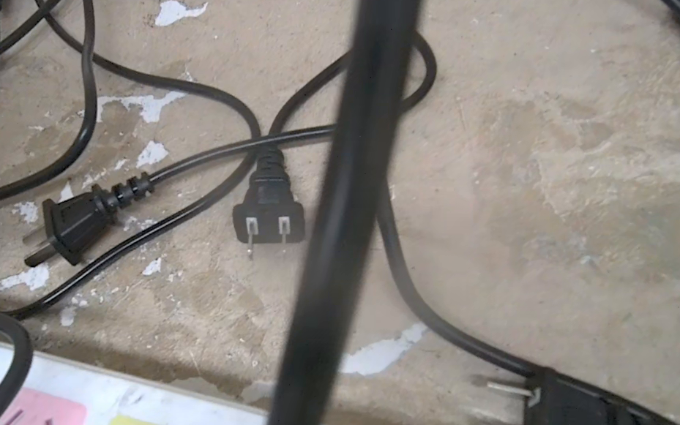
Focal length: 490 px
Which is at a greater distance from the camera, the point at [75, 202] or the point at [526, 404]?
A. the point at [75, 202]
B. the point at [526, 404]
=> A
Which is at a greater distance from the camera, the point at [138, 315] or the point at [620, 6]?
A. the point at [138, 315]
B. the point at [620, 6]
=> B
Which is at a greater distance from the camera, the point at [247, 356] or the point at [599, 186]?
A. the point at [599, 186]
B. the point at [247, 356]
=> A
